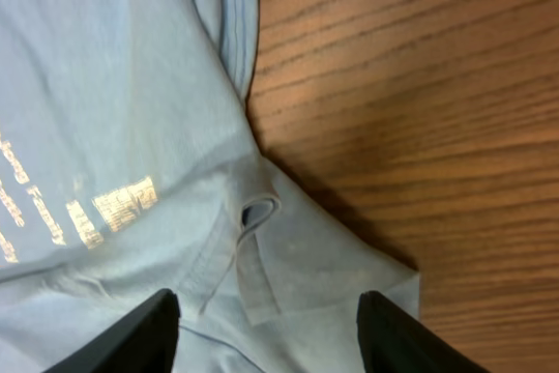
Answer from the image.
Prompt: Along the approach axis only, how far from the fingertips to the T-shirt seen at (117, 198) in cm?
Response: The remaining forward travel before the fingers are even with the T-shirt is 9.9 cm.

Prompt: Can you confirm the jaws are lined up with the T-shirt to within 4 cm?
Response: no

